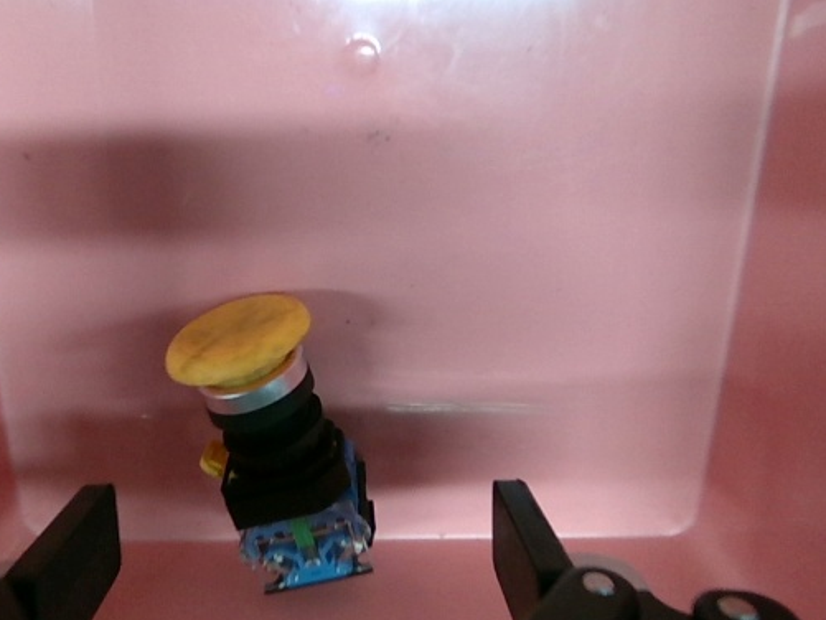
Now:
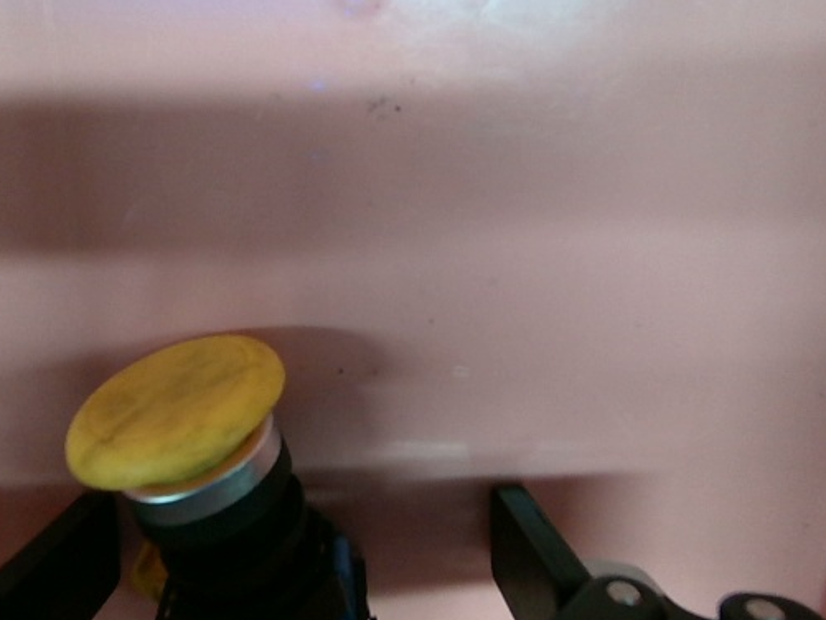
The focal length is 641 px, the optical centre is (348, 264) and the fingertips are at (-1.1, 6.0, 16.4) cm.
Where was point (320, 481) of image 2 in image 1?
[333, 401]
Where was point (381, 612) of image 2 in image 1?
[377, 500]
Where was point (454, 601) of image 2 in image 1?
[432, 497]
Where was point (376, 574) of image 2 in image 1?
[375, 474]
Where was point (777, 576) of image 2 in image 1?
[666, 471]
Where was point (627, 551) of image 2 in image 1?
[556, 459]
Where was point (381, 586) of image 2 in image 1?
[379, 483]
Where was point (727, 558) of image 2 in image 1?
[629, 460]
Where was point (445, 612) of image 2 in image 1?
[425, 505]
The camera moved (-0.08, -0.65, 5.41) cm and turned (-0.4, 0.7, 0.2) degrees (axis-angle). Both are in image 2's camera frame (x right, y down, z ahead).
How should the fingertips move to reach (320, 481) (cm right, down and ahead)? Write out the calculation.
In image 1: (333, 401)
Lens distortion: small
Corrected for the turn = (333, 401) rotated by (0.4, -0.7, -0.2) degrees = (326, 396)
Parallax in y = 396 - 481 = -85 px
Pixels from centre = 396 - 264 = 132 px
Depth = (focal length · move down - pixels from centre · move ahead) / parallax = (641 · (-0.65) - 132 · 5.41) / (-85) = (-416.65 - 714.12) / (-85) = -1130.77 / (-85) = 13.3 cm
Right of the camera = (x - centre x) · depth / focal length = (320 - 348) · 13.3 / 641 = -0.6 cm
Down from the camera = (y - centre y) · depth / focal length = (481 - 264) · 13.3 / 641 = 4.5 cm
Offset = (right, down, depth) - fingertips = (-0.6, 4.5, 13.3) - (-1.1, 6.0, 16.4) = (0.5, -1.5, -3.1) cm
Between the fingers? maybe
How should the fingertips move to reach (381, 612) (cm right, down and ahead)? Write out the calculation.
In image 1: (377, 500)
Lens distortion: small
Corrected for the turn = (377, 500) rotated by (0.4, -0.7, -0.2) degrees = (370, 495)
Parallax in y = 495 - 612 = -117 px
Pixels from centre = 495 - 264 = 231 px
Depth = (focal length · move down - pixels from centre · move ahead) / parallax = (641 · (-0.65) - 231 · 5.41) / (-117) = (-416.65 - 1249.71) / (-117) = -1666.36 / (-117) = 14.2 cm
Right of the camera = (x - centre x) · depth / focal length = (381 - 348) · 14.2 / 641 = 0.7 cm
Down from the camera = (y - centre y) · depth / focal length = (612 - 264) · 14.2 / 641 = 7.7 cm
Offset = (right, down, depth) - fingertips = (0.7, 7.7, 14.2) - (-1.1, 6.0, 16.4) = (1.8, 1.7, -2.2) cm
Between the fingers? maybe
